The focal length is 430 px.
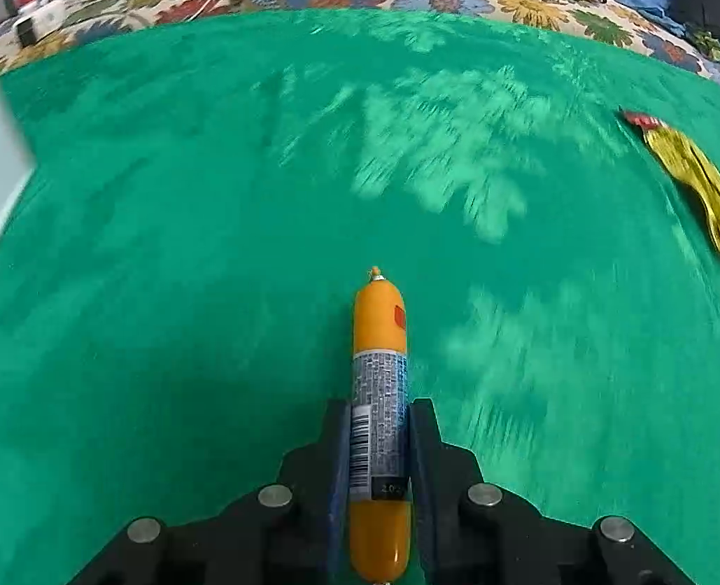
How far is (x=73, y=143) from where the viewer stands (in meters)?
0.23

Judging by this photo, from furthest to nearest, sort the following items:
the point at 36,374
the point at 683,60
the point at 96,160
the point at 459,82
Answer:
the point at 683,60, the point at 459,82, the point at 96,160, the point at 36,374

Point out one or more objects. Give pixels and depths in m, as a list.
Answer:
- orange sausage stick (380, 417): 0.109 m
- green bedspread (163, 277): 0.176 m
- yellow snack packet (702, 186): 0.221 m

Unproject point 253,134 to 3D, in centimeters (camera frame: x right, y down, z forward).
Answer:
(-6.1, -9.1, 23.1)

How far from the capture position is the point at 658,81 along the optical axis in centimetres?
33.2

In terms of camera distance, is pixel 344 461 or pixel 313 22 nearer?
pixel 344 461

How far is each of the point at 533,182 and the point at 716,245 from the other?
129mm

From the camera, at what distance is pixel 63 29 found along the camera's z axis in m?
0.56

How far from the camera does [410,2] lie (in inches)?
22.77

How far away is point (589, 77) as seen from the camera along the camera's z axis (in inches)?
11.99

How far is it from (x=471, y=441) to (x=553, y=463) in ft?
0.11

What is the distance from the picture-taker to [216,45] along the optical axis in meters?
0.30

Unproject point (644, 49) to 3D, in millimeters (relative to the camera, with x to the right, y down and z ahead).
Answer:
(536, -472, 594)

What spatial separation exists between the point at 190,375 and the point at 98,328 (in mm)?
52

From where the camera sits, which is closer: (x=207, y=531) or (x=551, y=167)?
(x=207, y=531)

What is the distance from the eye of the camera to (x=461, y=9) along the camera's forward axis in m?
0.58

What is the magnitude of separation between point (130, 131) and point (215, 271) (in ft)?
0.46

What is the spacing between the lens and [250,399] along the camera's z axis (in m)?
0.15
